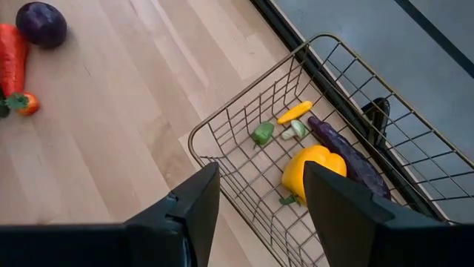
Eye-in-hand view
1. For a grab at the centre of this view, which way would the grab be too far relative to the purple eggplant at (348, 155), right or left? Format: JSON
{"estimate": "left"}
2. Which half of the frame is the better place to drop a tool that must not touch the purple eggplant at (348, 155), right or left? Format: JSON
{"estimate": "left"}
